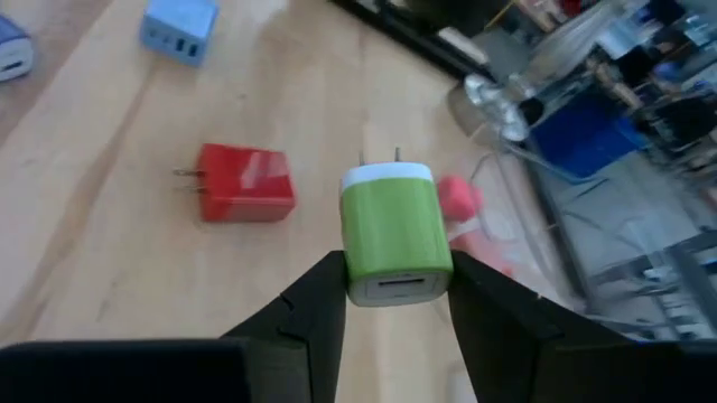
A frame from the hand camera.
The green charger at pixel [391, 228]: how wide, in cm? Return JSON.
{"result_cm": 2.7}
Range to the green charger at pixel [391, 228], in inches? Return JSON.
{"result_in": 3.7}
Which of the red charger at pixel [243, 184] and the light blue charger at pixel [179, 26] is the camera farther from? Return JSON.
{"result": "light blue charger"}
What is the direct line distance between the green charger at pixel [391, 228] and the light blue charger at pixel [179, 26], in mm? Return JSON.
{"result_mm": 256}
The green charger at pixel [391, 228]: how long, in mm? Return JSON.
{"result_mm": 41}
